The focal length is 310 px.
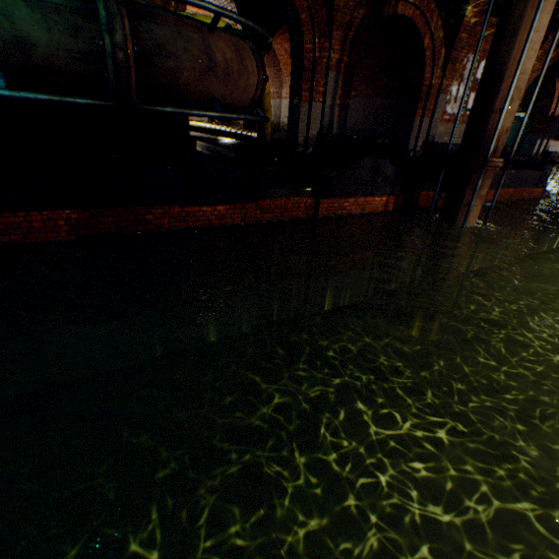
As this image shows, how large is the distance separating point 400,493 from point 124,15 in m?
8.38

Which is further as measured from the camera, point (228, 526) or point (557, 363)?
point (557, 363)

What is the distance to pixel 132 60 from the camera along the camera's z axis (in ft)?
11.6

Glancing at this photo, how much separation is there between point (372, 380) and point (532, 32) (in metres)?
8.53

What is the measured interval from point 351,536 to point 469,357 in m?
6.97

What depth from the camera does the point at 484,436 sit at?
7.04m

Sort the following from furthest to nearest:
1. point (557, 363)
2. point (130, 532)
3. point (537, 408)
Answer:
point (557, 363)
point (537, 408)
point (130, 532)

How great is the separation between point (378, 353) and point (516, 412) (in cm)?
380

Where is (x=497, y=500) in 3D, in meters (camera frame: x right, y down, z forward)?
(4.33, 4.38, 5.85)

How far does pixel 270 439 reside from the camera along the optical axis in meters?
6.73

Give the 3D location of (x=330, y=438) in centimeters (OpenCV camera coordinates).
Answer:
(117, 362, 695)

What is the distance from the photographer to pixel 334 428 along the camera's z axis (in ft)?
23.5

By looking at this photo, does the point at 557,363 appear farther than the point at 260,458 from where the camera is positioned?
Yes

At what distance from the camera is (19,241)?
213 inches

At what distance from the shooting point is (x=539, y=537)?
525cm

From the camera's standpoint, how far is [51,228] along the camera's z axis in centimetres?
555

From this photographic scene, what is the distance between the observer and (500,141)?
7.60m

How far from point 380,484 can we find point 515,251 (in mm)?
14566

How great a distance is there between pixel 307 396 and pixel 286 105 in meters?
17.9

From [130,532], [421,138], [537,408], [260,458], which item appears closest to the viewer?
[130,532]

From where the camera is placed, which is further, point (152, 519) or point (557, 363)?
point (557, 363)

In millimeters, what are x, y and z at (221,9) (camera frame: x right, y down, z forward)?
(-660, -3151, 3871)

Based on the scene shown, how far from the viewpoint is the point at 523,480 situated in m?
6.11
